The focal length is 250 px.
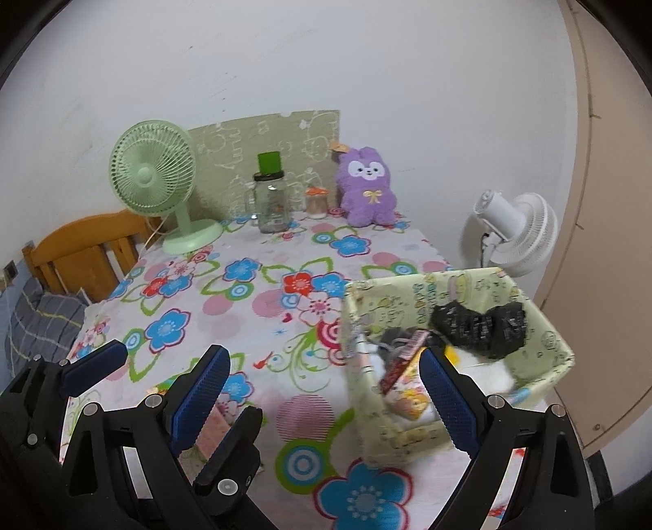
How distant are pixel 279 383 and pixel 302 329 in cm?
8.6

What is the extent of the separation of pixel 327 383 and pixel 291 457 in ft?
0.304

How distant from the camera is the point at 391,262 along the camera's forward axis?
44.9cm

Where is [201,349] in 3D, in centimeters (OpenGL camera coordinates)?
(-16.2, -9.3, -29.8)

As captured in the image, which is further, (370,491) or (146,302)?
(146,302)

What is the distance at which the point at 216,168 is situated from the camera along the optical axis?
59.8cm

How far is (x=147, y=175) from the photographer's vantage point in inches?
14.58

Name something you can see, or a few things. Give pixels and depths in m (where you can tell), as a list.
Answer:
- black bag (481,326): 0.200 m
- fabric basket (567,359)

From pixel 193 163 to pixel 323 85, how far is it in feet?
1.247

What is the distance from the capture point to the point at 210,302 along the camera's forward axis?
0.376 m

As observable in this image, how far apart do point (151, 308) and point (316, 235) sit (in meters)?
0.374

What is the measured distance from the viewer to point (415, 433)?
11.7 cm

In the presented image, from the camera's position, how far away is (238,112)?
20.45 inches

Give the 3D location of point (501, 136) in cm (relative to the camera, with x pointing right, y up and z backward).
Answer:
(59.6, 47.9, -58.4)

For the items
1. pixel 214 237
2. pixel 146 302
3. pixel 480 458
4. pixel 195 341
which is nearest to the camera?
pixel 480 458

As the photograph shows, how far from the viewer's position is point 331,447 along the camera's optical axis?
196mm

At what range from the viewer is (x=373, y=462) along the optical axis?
0.495 ft

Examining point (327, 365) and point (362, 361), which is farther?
point (327, 365)
